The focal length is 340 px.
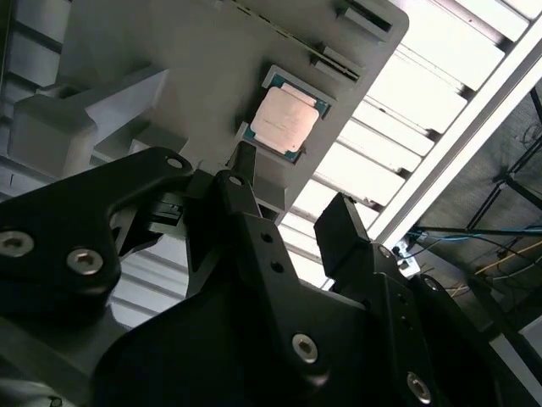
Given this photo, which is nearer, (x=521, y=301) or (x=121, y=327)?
(x=121, y=327)

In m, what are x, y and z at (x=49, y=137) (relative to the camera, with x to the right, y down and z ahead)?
(-0.091, -0.026, 0.136)

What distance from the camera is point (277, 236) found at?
0.298 ft

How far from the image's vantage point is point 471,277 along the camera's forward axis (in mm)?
1368

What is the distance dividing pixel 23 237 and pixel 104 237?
0.046 ft

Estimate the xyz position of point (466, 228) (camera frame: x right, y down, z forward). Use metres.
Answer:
(0.694, 0.094, 1.174)

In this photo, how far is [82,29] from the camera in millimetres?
242

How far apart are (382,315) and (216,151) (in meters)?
0.23

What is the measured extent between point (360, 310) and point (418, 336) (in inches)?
0.59

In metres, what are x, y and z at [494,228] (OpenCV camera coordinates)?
(0.872, 0.103, 1.284)

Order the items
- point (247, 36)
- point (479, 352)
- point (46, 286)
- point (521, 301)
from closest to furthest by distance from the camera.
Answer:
point (46, 286)
point (479, 352)
point (247, 36)
point (521, 301)

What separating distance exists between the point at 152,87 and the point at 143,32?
41 millimetres

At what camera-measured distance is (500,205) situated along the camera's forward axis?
4.047 feet

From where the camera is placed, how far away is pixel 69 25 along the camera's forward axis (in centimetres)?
24.1

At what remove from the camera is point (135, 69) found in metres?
0.25

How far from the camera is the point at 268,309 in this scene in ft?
0.22

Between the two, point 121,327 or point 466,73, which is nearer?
point 121,327

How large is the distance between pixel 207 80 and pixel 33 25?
133mm

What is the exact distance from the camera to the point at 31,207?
0.07 m

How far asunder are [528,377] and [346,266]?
175.2cm

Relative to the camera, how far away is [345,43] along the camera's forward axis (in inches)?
9.57

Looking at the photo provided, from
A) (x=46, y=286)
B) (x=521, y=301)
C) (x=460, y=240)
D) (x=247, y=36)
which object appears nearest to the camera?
(x=46, y=286)

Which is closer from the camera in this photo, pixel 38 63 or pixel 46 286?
pixel 46 286
